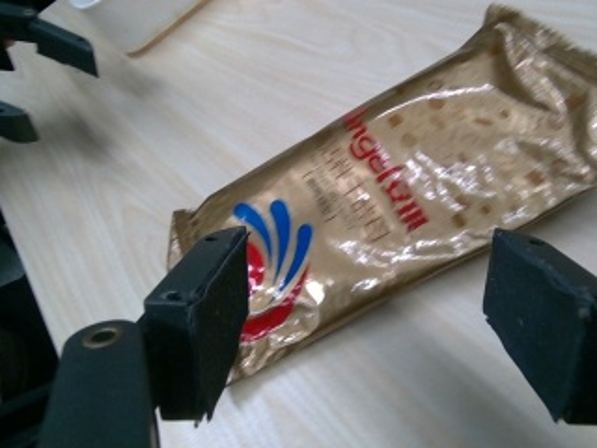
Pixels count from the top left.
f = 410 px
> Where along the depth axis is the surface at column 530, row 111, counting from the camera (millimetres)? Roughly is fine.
143
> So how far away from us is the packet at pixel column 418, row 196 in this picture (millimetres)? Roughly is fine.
150
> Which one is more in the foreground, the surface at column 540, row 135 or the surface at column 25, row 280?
surface at column 540, row 135
